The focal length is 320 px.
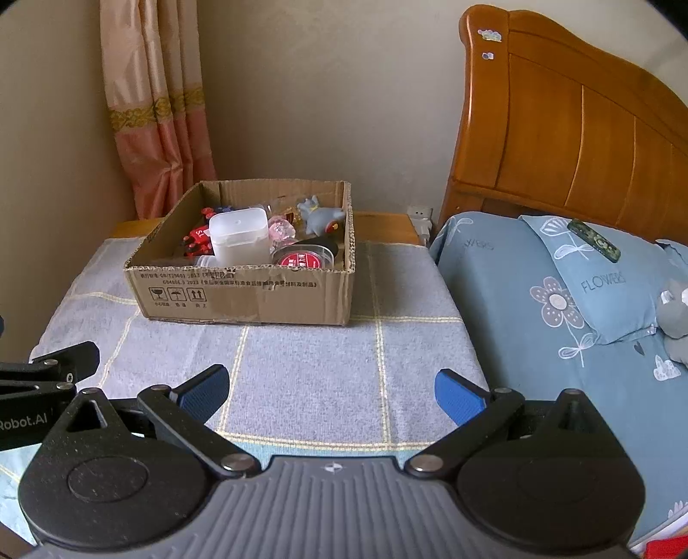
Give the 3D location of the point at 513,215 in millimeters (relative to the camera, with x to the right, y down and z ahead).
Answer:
(517, -227, 797)

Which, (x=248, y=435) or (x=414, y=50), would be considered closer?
(x=248, y=435)

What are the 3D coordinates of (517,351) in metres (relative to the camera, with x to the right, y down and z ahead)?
(0.313, 0.095, 0.474)

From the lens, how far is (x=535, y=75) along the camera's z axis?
0.575 metres

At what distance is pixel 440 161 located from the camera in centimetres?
91.6

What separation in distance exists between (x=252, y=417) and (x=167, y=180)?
0.669 metres

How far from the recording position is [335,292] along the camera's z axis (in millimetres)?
319

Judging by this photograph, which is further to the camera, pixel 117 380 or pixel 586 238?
pixel 586 238

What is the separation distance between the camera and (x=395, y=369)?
318 mm

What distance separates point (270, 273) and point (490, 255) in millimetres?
552

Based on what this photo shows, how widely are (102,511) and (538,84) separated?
1002mm

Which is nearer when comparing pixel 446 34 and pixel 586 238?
pixel 586 238

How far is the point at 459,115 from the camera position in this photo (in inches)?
31.74

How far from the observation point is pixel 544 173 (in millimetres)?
699

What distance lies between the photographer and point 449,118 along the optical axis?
817 mm

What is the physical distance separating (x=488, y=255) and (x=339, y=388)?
52.9cm

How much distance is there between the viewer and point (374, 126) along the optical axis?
0.867 metres

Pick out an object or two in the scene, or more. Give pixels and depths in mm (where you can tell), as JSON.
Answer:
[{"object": "wooden headboard", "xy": [572, 129], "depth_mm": 619}, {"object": "grey toy animal", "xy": [320, 217], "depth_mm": 436}, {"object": "white plastic container", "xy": [239, 237], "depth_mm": 327}, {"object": "red-lidded round tin", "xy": [303, 258]}, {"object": "open cardboard box", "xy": [241, 297], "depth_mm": 322}]
